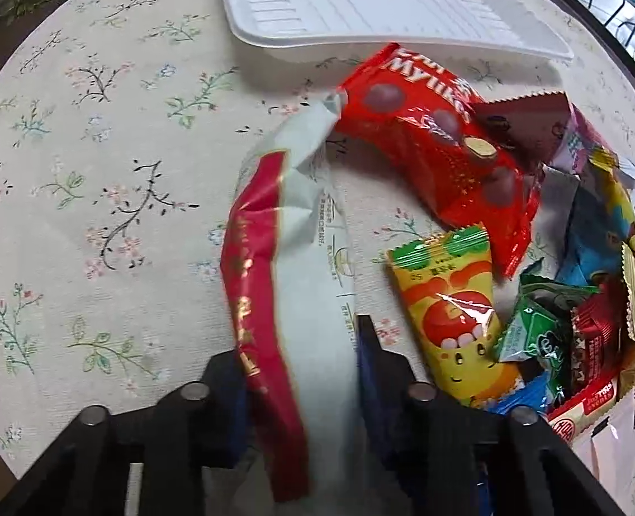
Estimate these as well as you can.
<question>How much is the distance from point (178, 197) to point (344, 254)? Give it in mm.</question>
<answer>73 mm</answer>
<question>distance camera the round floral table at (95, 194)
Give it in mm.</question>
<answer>130 mm</answer>
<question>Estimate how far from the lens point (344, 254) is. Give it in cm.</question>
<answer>12.0 cm</answer>
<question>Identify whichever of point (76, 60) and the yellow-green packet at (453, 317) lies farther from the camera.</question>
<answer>point (76, 60)</answer>
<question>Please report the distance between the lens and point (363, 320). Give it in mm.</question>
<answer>110 mm</answer>
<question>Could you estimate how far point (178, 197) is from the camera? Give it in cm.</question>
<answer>13.4 cm</answer>
